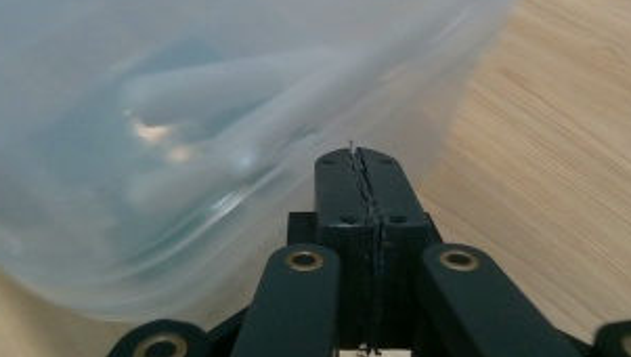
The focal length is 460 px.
(1) Range to the spot at column 42, row 280?
Options: 85.4 cm | 42.6 cm | 21.3 cm
Solution: 21.3 cm
(2) How far does the camera sit from the spot at column 493, row 244?
Options: 11.9 cm | 21.9 cm
Solution: 21.9 cm
(3) Report the depth value at the spot at column 546, row 152.
Options: 24.5 cm | 8.2 cm | 14.1 cm
Solution: 24.5 cm
(4) Given the spot at column 93, row 341 and the spot at column 548, row 160, return the one closer to the camera.
Options: the spot at column 548, row 160 | the spot at column 93, row 341
Solution: the spot at column 93, row 341
